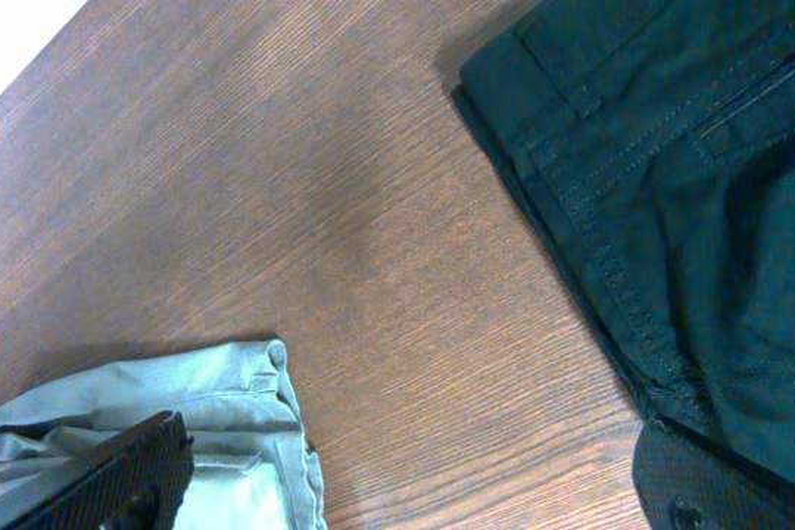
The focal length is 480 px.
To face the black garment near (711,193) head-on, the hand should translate 0.129 meters to the right and 0.013 meters up.
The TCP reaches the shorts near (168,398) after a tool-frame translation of 0.168 meters to the left, 0.148 meters down and 0.184 meters forward.
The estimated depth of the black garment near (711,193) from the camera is 0.205 meters.
